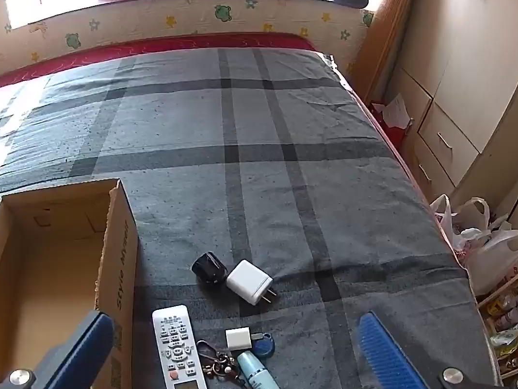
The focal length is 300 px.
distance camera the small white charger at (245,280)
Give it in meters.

0.393

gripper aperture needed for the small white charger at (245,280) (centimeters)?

4.5

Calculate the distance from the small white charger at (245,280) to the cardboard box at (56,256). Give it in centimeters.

30.6

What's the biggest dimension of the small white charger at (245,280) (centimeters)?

6.9

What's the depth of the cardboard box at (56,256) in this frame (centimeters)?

42.1

